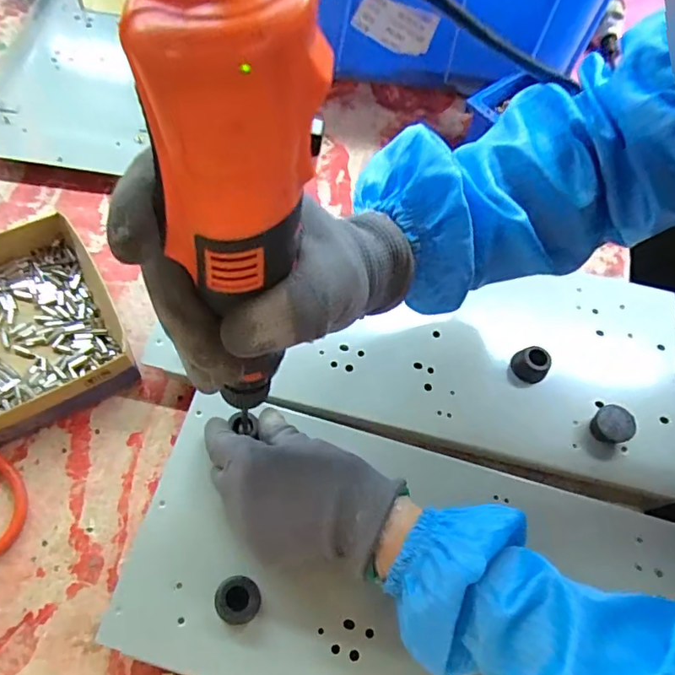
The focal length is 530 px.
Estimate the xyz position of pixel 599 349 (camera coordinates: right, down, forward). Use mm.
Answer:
(229, 13, 485)

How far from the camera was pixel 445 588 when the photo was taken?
10.33 inches

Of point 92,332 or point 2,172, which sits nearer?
point 92,332

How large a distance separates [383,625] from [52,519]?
10.20 inches

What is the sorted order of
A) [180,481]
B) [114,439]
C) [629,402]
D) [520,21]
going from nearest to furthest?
[180,481], [114,439], [629,402], [520,21]

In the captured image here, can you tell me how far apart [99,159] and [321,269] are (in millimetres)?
427

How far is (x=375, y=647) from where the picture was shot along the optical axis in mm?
337

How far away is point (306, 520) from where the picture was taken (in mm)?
310

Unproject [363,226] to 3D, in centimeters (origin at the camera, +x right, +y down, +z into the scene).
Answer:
(1.2, -5.5, 27.5)

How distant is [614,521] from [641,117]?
28.0 cm

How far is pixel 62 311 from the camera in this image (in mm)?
455

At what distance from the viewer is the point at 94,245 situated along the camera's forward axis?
505 millimetres

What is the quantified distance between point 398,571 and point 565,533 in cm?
16.5

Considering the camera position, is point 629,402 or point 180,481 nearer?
point 180,481

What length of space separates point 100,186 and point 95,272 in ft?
0.372

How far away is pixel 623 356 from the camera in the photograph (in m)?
0.486

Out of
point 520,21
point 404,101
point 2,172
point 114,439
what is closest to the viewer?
point 114,439

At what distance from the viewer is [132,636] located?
12.44 inches

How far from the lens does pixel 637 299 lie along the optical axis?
51.7 cm

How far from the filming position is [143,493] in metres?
0.395

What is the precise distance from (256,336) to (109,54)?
0.581 m

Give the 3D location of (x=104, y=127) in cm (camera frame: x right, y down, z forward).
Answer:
(-24.5, -21.6, 55.7)

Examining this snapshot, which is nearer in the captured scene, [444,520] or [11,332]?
[444,520]
